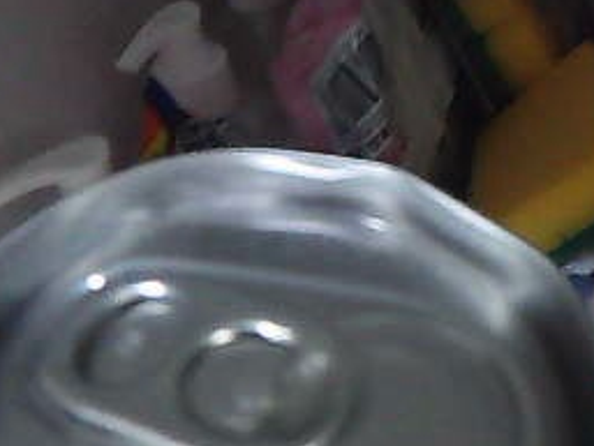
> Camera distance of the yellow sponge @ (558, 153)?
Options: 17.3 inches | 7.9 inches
17.3 inches
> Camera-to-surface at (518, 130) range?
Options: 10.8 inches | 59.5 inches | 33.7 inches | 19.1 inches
19.1 inches
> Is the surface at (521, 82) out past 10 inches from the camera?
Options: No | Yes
Yes
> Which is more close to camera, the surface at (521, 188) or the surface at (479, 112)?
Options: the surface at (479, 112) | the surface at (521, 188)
the surface at (521, 188)
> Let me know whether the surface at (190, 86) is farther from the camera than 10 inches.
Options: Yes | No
Yes
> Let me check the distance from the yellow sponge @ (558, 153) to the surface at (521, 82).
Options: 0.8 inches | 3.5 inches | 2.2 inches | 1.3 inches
3.5 inches
